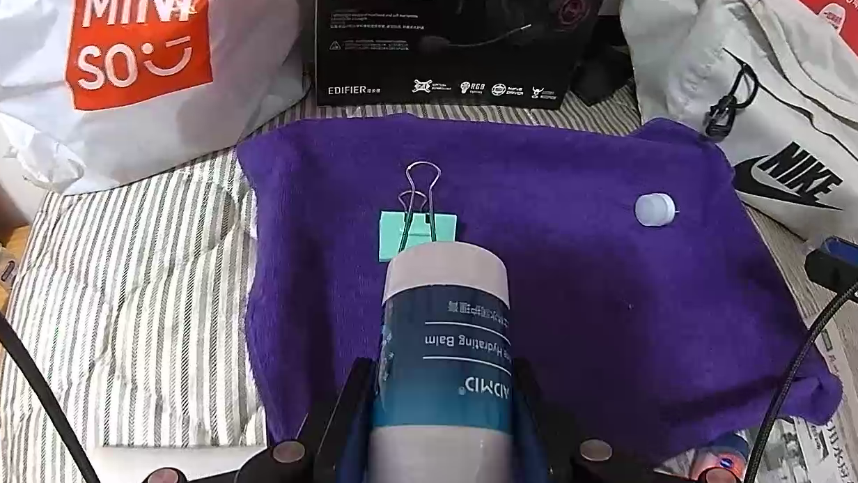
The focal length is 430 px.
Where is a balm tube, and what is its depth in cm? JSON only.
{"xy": [443, 376], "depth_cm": 9.0}
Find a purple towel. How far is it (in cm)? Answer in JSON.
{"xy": [586, 306], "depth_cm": 23.6}
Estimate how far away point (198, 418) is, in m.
0.171
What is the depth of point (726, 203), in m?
0.284
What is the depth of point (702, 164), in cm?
29.4
